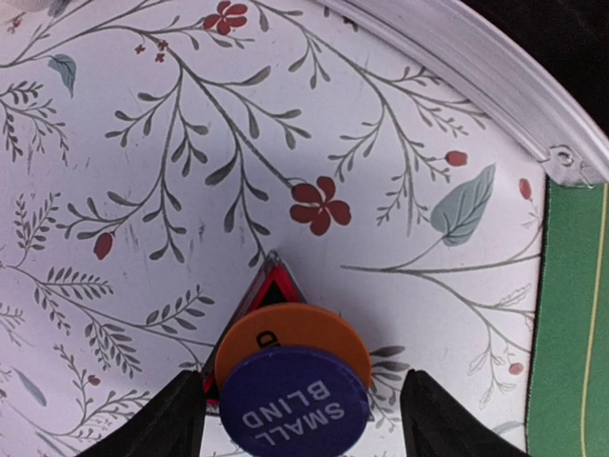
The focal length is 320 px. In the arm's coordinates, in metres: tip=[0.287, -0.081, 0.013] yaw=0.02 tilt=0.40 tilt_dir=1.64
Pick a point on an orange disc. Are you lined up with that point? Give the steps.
Orange disc: at (288, 324)
Spot straight below the gripper: (303, 388)
Gap right in the image ~ -0.003 m
Gap up in the image ~ 0.025 m
Image right, in the arm's axes = (cos(yaw), sin(yaw)) = (cos(0.02), sin(0.02)) = (1.000, 0.020)
Image up, in the arm's axes = (-sin(yaw), cos(yaw)) = (-0.020, 1.000)
Move = gap right * image right + gap up * image up = -0.003 * (1.000, 0.020) + 0.025 * (-0.020, 1.000) = (-0.004, 0.025) m
Goal = tip + move = (0.287, -0.081) + (-0.004, 0.025) = (0.283, -0.056) m
Length of the move = sqrt((-0.004)**2 + 0.025**2) = 0.025 m
Lined up (within 0.02 m)? 0.025 >= 0.02, so no
